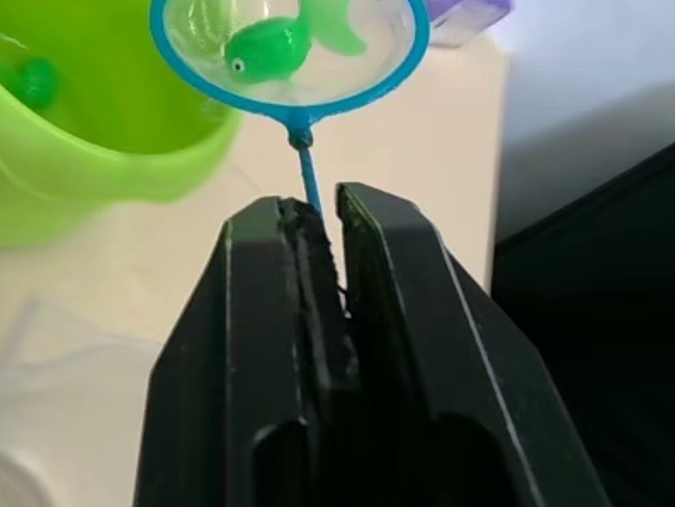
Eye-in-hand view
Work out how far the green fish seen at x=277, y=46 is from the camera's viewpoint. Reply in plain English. Seen from the camera, the green fish seen at x=277, y=46 lies at a depth of 6.6 inches.
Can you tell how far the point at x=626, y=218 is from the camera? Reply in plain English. The estimated depth of the point at x=626, y=218 from the camera is 32.7 inches.
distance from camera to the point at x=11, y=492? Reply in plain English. Looking through the camera, the point at x=11, y=492 is about 8.2 inches away.
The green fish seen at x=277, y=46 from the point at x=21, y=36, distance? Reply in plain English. The green fish seen at x=277, y=46 and the point at x=21, y=36 are 5.1 inches apart.
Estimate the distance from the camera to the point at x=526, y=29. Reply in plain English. The depth of the point at x=526, y=29 is 28.1 inches.
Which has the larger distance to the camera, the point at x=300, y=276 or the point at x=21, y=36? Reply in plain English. Of the point at x=300, y=276 and the point at x=21, y=36, the more distant from the viewpoint is the point at x=21, y=36.
